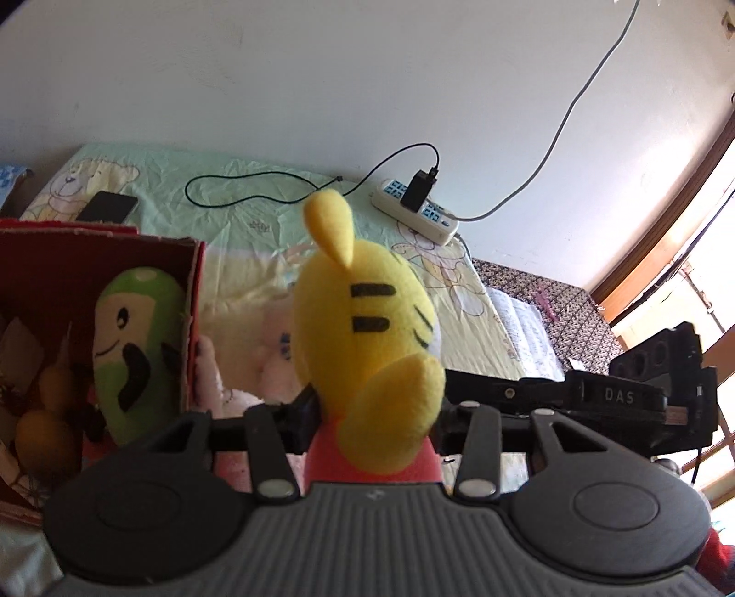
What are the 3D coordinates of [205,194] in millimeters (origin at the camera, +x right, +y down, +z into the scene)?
(-262, -174, 452)

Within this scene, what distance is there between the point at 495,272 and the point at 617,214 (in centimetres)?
43.7

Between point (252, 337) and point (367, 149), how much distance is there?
0.420 metres

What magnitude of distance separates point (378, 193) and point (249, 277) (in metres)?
0.298

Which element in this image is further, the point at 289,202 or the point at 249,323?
the point at 289,202

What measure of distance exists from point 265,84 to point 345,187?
0.799 ft

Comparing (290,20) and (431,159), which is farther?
(431,159)

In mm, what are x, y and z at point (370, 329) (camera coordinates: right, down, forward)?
(-3, 6, 109)

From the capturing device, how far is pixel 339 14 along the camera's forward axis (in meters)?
0.382

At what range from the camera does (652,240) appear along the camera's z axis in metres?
0.958

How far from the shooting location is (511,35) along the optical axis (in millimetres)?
431

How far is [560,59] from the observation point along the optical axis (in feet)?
1.531

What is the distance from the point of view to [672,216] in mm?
853

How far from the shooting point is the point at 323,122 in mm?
533

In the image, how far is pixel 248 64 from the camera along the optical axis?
1.371 ft

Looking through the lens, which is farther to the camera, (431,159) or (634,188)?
(634,188)

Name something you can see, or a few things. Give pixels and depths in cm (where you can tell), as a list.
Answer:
- tiger toy [367,330]: 10.9 cm
- red box [190,294]

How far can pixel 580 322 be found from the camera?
0.989 m
